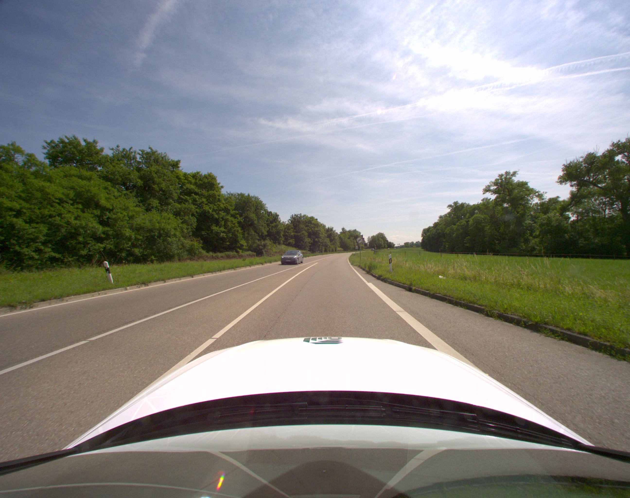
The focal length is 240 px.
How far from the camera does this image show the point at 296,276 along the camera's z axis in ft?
45.7

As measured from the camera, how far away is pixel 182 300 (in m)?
7.23

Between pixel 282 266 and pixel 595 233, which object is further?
pixel 595 233

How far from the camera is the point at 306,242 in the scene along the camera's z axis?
68206 millimetres

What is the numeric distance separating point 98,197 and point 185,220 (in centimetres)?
914

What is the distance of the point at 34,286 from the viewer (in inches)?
307

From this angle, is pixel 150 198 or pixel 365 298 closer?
pixel 365 298

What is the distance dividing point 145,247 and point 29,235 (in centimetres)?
940

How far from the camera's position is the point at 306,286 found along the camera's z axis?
32.6ft

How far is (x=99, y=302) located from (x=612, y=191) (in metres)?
99.6

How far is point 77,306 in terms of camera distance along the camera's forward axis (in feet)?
21.7

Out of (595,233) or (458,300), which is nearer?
(458,300)

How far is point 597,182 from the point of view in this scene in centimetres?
6252

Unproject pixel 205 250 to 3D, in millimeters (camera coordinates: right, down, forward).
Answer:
(-13820, 391, 28732)

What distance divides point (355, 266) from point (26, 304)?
1930cm

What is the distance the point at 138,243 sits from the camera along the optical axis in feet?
56.8

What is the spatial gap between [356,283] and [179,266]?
12692 millimetres

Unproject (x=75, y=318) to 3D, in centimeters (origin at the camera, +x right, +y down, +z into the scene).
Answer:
(-563, 162, 544)

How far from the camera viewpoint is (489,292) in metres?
6.22

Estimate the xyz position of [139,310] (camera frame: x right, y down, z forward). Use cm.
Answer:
(-469, 161, 616)

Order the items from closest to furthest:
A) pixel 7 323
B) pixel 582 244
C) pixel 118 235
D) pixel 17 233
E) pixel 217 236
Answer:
1. pixel 7 323
2. pixel 17 233
3. pixel 118 235
4. pixel 217 236
5. pixel 582 244

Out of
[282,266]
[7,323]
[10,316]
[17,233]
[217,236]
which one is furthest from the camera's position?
[217,236]

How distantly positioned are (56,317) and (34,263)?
10.5m
